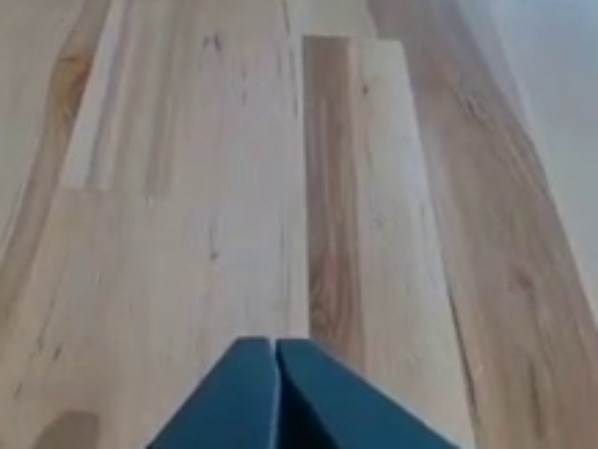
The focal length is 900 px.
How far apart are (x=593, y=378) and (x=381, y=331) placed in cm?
6.2

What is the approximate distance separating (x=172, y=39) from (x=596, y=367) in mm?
219

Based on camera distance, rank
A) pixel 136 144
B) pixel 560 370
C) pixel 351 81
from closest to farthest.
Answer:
pixel 560 370
pixel 136 144
pixel 351 81

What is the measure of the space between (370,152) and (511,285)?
0.251 feet

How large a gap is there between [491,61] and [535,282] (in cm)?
13.2

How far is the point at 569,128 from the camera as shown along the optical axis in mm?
363

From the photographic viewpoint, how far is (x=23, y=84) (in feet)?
1.152

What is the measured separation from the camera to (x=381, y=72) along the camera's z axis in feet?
1.250

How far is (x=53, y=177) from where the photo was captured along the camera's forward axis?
31.1cm

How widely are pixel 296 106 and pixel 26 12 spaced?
0.137 m

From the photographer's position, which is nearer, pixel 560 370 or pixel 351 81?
pixel 560 370

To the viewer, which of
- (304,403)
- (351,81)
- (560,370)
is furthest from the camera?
(351,81)

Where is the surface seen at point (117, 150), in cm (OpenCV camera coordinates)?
(-6.8, -2.8, 32.7)

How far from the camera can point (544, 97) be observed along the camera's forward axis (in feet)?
1.236

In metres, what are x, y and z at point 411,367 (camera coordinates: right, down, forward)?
(0.032, 0.042, 0.265)

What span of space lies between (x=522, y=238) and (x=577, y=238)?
0.75 inches

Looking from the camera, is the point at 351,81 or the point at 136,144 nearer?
the point at 136,144

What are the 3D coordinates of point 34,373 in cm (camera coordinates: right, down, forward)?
(-7.5, 4.2, 24.7)

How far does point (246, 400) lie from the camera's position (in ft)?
0.280

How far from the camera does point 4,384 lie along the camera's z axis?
24.4 cm

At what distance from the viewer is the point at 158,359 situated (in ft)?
0.843

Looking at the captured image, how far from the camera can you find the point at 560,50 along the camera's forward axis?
406 mm
